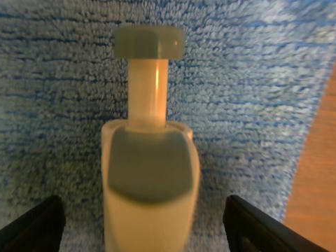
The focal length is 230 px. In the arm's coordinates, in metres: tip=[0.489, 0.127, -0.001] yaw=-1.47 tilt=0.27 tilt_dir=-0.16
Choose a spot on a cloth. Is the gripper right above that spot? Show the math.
Cloth: pixel (2, 105)
Going straight down, the gripper lands at: (138, 210)
Offset right in the picture ≈ -0.055 m
Offset up in the picture ≈ 0.045 m
Picture right, in the arm's axes = (cos(yaw), sin(yaw)) = (cos(-1.47), sin(-1.47)) = (0.101, -0.995)
Picture up, in the arm's axes = (-sin(yaw), cos(yaw)) = (0.995, 0.101)
Move = offset right · picture right + offset up · picture up = -0.055 · (0.101, -0.995) + 0.045 · (0.995, 0.101) = (0.039, 0.059) m
New position = tip + move = (0.489, 0.127) + (0.039, 0.059) = (0.528, 0.186) m
Length of the move = √(0.039² + 0.059²) = 0.071 m
Lined up (within 0.02 m)? 0.071 ≥ 0.02, so no
